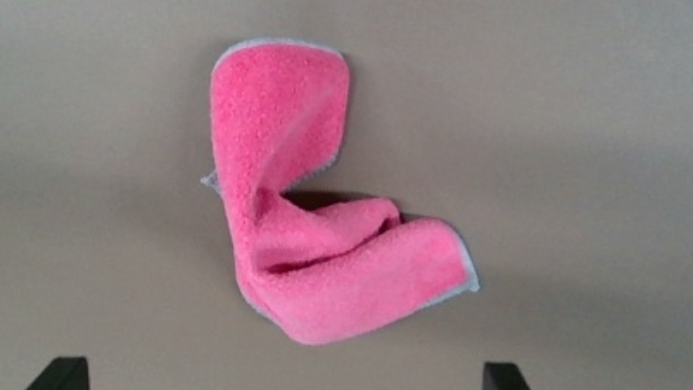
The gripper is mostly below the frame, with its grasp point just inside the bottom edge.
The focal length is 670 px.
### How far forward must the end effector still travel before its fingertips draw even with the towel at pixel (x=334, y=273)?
Roughly 5.8 in ahead of the tips.

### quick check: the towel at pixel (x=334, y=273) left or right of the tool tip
Right, that's it.

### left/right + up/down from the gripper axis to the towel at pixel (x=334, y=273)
Move the gripper 0.4 in right and 0.9 in down.

